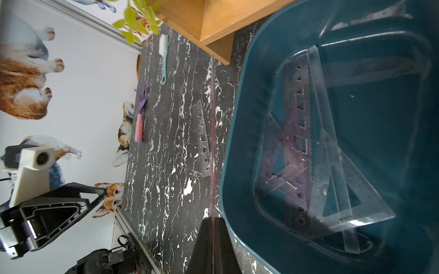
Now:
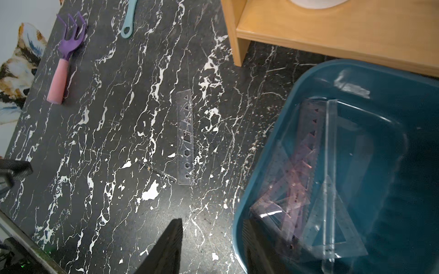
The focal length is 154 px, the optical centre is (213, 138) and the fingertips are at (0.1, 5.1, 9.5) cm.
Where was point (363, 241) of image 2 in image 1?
[388, 200]
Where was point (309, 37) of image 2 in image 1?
[243, 12]
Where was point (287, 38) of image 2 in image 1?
[229, 24]
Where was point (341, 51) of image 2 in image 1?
[269, 6]
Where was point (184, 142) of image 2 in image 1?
[202, 142]
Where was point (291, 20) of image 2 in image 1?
[230, 8]
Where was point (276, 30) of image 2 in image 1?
[222, 23]
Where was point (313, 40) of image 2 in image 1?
[247, 13]
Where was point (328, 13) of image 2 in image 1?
out of view
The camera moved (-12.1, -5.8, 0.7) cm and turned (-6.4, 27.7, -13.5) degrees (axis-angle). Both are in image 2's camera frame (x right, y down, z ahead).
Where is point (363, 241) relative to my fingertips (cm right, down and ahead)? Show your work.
Match in image 1: (388, 200)
Lens distortion: small
Corrected for the turn = (388, 200) rotated by (6.4, -27.7, 13.5) degrees = (259, 186)
Shift in x = 259 - 363 = -104 px
Pixels from centre = 259 - 213 = 46 px
Depth = (focal length * move right - pixels from centre * move ahead) / shift = (154 * (-12.1) - 46 * 0.7) / (-104) = (-1863.4 - 32.2) / (-104) = -1895.6 / (-104) = 18.2 cm
Right of the camera ≈ 17.9 cm
Down from the camera ≈ 11.4 cm
Offset = (right, down, depth) - fingertips = (17.9, 11.4, 18.2) - (0.1, 5.1, 9.5) = (17.8, 6.3, 8.7) cm
Would closing now pinch that exact spot? no
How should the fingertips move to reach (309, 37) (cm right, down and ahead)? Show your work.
Match in image 1: (243, 12)
Lens distortion: small
Corrected for the turn = (243, 12) rotated by (6.4, -27.7, 13.5) degrees = (201, -13)
Shift in x = 201 - 309 = -108 px
Pixels from centre = 201 - 213 = -12 px
Depth = (focal length * move right - pixels from centre * move ahead) / shift = (154 * (-12.1) - (-12) * 0.7) / (-108) = (-1863.4 - (-8.4)) / (-108) = -1855 / (-108) = 17.2 cm
Right of the camera ≈ 10.9 cm
Down from the camera ≈ -10.7 cm
Offset = (right, down, depth) - fingertips = (10.9, -10.7, 17.2) - (0.1, 5.1, 9.5) = (10.8, -15.8, 7.7) cm
Would closing now pinch that exact spot? no
